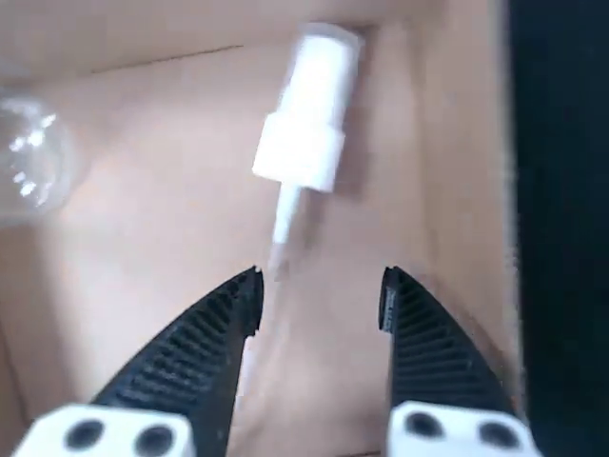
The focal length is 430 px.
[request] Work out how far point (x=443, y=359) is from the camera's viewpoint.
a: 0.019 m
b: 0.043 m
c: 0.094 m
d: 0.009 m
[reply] c: 0.094 m
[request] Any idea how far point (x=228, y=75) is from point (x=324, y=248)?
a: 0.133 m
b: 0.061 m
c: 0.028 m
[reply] b: 0.061 m
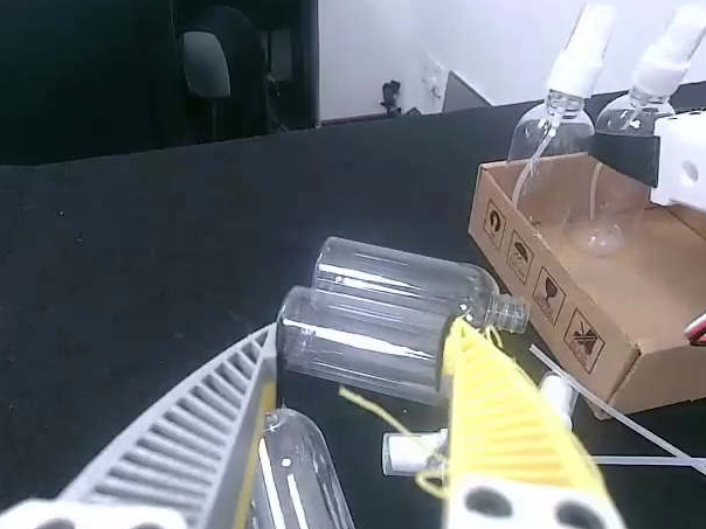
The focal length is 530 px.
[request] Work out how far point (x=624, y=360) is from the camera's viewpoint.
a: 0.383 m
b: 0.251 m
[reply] b: 0.251 m
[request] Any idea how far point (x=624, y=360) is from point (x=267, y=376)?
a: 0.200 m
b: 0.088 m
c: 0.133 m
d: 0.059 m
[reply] a: 0.200 m
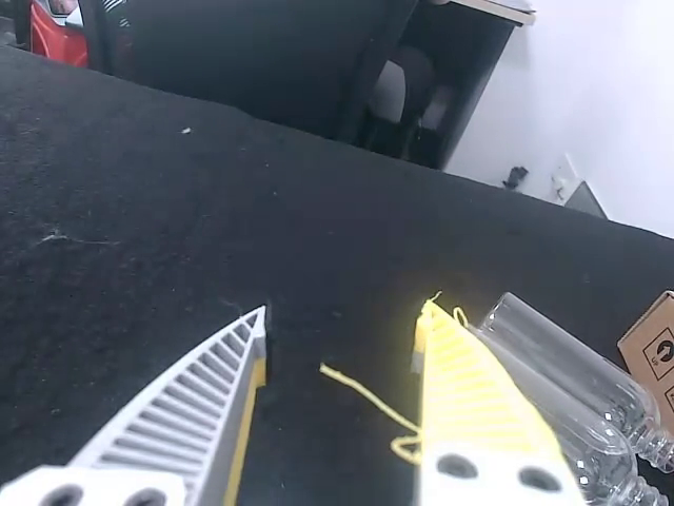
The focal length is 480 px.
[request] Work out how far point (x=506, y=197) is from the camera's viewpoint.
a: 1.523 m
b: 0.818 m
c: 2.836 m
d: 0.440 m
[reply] d: 0.440 m
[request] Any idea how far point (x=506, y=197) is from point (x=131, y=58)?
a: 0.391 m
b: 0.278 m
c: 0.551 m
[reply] c: 0.551 m
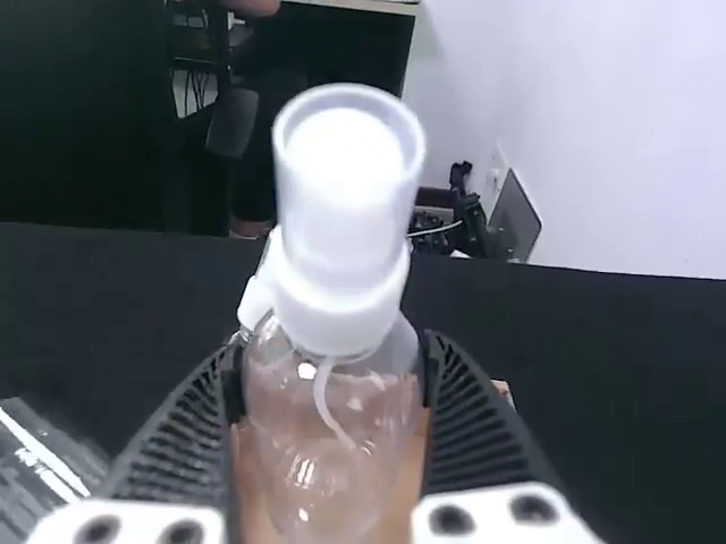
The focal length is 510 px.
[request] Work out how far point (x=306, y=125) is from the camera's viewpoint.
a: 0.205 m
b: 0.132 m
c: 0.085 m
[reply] c: 0.085 m
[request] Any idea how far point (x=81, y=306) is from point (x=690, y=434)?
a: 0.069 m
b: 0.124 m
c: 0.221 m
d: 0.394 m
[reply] d: 0.394 m
